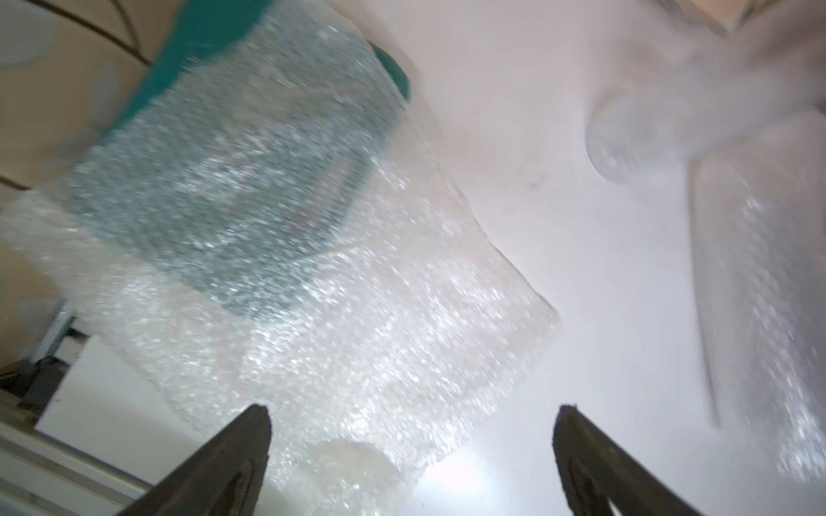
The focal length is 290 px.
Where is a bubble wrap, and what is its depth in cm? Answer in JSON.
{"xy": [262, 241], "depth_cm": 23.1}
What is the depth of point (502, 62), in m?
0.322
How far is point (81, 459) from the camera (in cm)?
26.7
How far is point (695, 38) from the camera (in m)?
0.354
